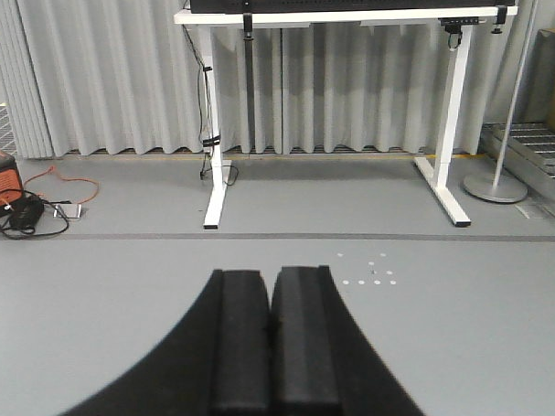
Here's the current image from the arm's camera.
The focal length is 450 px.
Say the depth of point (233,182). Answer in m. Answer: 2.257 meters
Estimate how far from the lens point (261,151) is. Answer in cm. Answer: 250.2 centimeters
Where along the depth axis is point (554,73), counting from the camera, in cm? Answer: 243.8 centimeters
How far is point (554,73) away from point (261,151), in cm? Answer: 163.6 centimeters
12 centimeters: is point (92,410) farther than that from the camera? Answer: No
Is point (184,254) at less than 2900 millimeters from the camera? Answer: Yes
